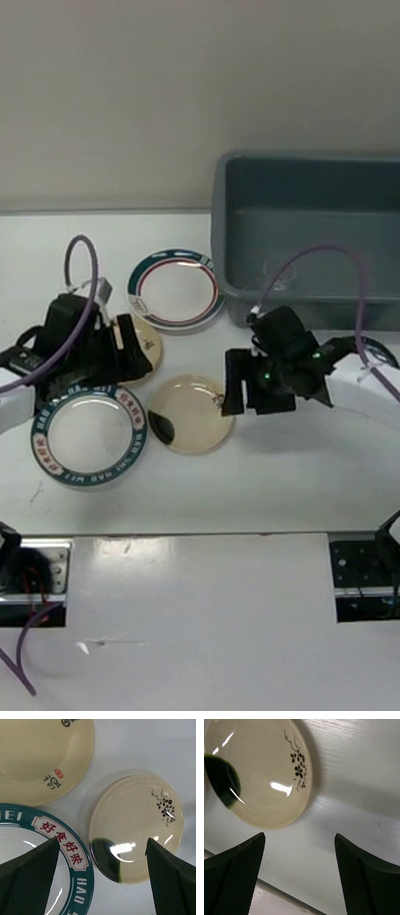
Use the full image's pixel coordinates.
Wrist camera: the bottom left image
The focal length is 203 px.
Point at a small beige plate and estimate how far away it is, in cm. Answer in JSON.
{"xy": [135, 827], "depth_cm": 28.8}
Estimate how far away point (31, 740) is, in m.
0.21
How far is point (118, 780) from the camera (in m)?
0.26
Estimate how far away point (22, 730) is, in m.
0.21
